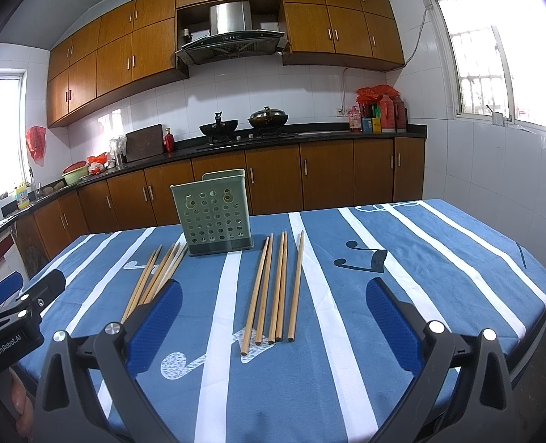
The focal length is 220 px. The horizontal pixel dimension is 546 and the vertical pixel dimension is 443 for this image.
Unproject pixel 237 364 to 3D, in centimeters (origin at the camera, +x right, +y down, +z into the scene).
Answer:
(-3.7, 15.0, 19.7)

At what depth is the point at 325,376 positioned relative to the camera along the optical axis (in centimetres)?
17.4

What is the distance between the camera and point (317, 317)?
250mm

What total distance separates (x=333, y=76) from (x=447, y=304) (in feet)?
7.290

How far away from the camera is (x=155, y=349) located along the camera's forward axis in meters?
0.075

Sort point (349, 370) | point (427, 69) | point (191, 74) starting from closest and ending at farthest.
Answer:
point (349, 370)
point (427, 69)
point (191, 74)

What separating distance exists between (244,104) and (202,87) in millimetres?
439

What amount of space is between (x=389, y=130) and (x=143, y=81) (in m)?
2.201

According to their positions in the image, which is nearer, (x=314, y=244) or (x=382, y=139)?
(x=314, y=244)

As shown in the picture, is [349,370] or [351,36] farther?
[351,36]

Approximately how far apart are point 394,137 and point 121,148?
2.473 metres

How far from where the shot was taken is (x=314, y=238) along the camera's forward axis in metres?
0.441

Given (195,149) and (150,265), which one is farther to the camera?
(195,149)

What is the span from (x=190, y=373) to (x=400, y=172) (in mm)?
1935

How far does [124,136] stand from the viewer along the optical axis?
1715 mm

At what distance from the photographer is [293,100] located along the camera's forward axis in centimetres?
185.5

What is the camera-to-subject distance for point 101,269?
1.235 feet

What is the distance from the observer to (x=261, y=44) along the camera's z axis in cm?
138.9

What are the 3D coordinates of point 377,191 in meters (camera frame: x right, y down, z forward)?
(0.854, -0.244, 1.675)

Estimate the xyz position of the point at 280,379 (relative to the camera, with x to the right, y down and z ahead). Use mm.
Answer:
(7, 155, 177)

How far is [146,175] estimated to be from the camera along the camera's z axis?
141.6 centimetres

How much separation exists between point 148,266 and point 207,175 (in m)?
0.217

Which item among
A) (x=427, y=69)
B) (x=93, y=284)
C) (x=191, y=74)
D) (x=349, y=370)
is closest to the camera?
(x=349, y=370)
